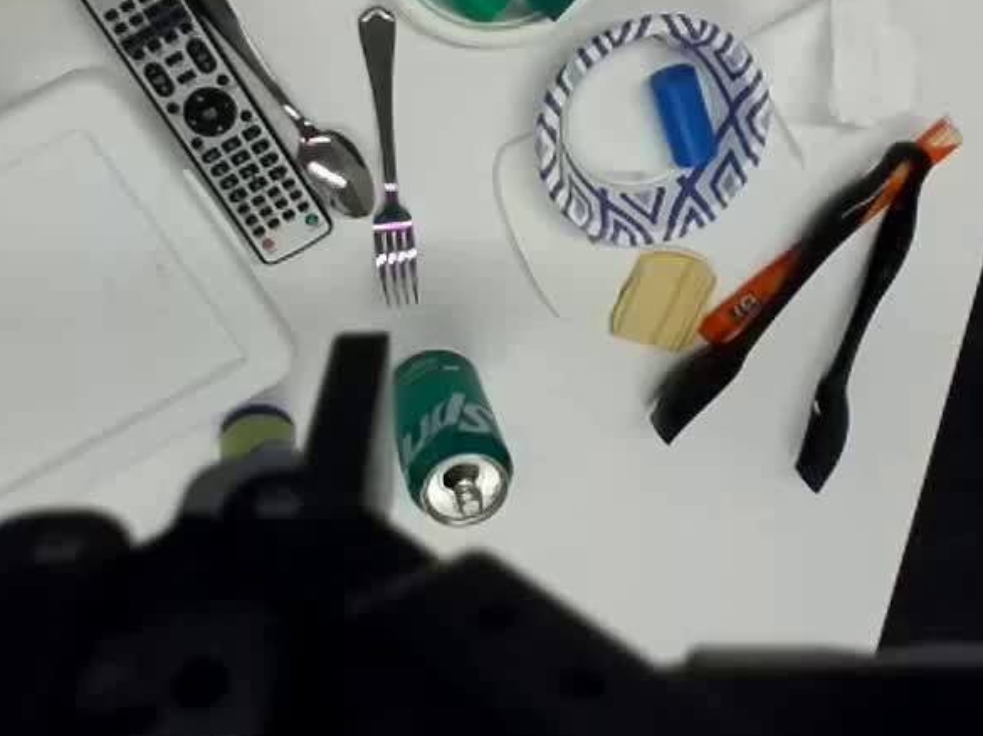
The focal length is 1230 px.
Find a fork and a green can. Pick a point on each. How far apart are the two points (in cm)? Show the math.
Fork: at (378, 24), depth ≈ 72.7 cm
Green can: at (452, 452), depth ≈ 72.9 cm
Gap across the image ≈ 25.7 cm
Depth gap = 72.9 - 72.7 = 0.2 cm
Straight-line distance = √(gap across the image² + depth gap²) = √(25.7² + 0.2²) = 25.7 cm
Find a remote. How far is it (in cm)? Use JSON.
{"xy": [162, 37], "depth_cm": 68.3}
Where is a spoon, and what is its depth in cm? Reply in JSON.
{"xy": [325, 155], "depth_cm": 74.5}
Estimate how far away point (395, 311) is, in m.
0.81
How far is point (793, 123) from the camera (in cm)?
82.2
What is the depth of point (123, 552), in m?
0.11
